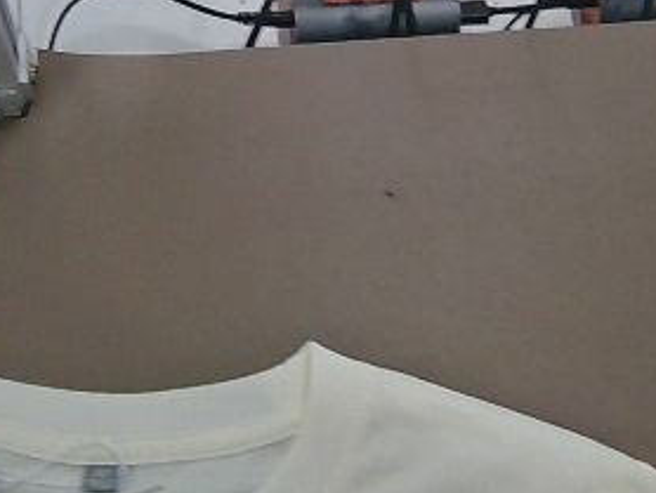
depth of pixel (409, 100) The depth is 0.50 meters.
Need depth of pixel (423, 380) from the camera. The depth is 0.46 meters.
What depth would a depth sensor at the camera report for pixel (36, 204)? I'd say 0.47 meters.
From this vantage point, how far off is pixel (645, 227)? It's roughly 0.49 meters from the lens.
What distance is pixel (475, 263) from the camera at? Somewhere near 0.47 meters.
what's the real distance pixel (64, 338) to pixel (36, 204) Somewhere around 0.06 meters.
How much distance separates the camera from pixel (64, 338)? Roughly 0.45 meters.
